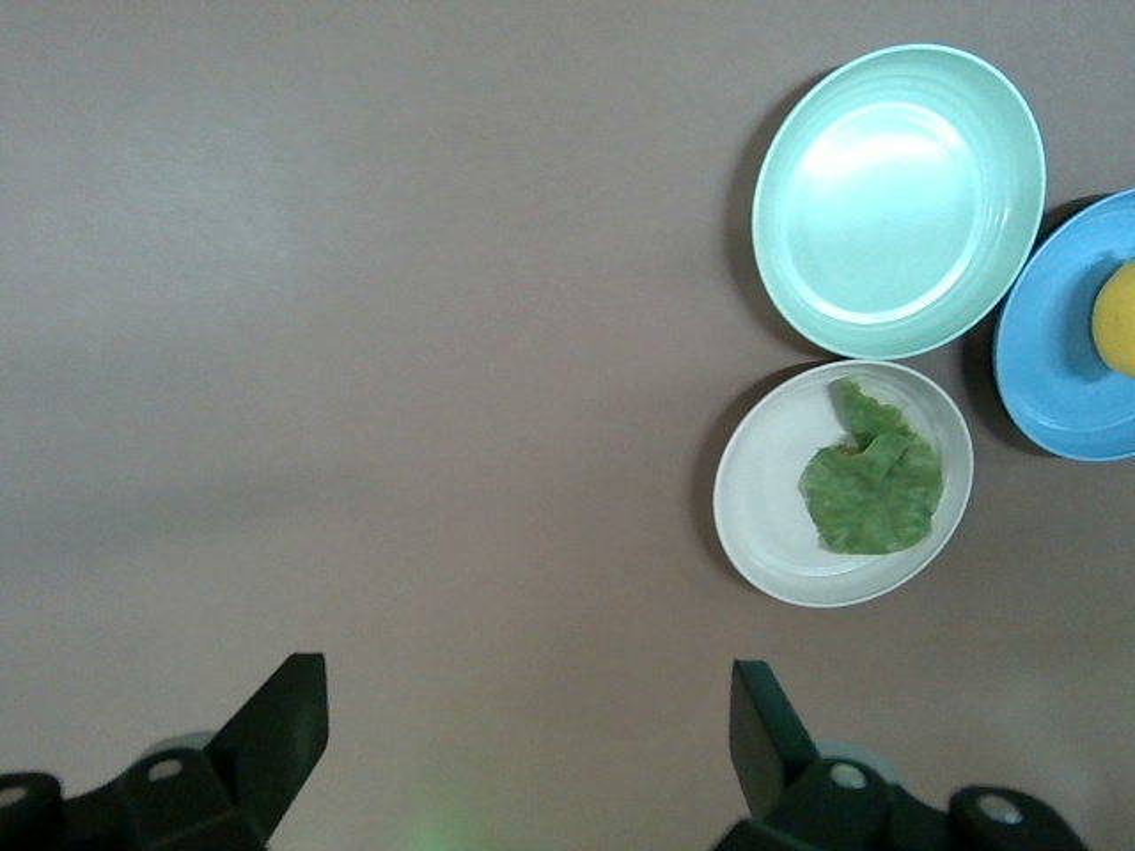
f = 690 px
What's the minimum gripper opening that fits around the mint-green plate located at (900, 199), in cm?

19.9

